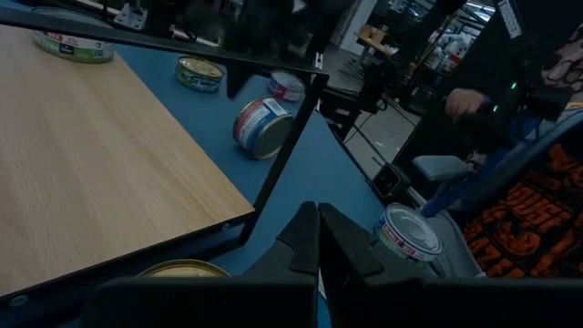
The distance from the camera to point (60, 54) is thirty-four centimetres.
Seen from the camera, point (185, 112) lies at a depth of forty-six centimetres.
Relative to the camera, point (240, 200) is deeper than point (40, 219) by nine centimetres.
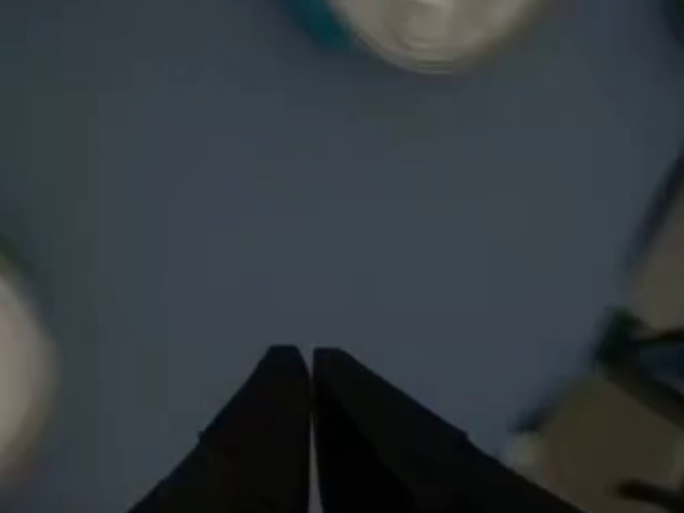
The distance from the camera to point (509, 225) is thirty centimetres.
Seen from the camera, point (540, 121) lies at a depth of twenty-nine centimetres.
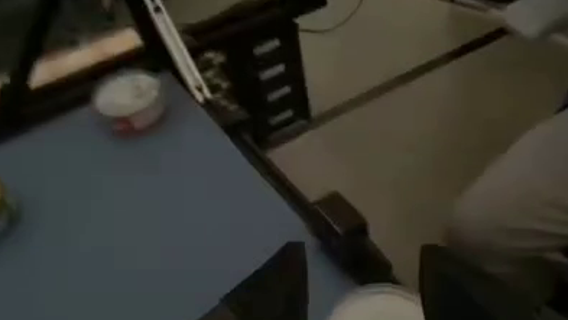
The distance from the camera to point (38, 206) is fifty-four centimetres.
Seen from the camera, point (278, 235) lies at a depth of forty-five centimetres.
